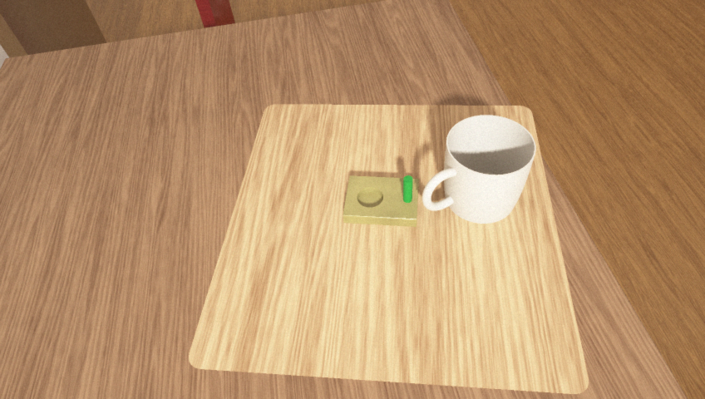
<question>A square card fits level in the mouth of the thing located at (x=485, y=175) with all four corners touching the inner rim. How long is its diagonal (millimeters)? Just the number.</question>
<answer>91</answer>
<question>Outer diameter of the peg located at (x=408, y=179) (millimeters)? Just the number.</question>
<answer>11</answer>
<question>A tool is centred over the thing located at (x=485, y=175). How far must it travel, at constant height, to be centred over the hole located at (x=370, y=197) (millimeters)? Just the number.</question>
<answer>133</answer>
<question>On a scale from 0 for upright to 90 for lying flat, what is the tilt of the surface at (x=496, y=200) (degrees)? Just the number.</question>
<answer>3</answer>
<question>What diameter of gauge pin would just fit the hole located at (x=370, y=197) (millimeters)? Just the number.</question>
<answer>32</answer>
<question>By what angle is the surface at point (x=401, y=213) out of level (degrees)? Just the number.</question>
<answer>0</answer>
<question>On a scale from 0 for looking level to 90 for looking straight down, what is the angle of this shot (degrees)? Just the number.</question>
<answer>50</answer>
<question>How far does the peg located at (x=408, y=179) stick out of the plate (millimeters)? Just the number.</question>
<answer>36</answer>
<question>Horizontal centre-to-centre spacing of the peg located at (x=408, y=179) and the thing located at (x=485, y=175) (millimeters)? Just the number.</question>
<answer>90</answer>
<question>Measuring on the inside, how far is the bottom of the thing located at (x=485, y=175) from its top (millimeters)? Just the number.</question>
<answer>86</answer>
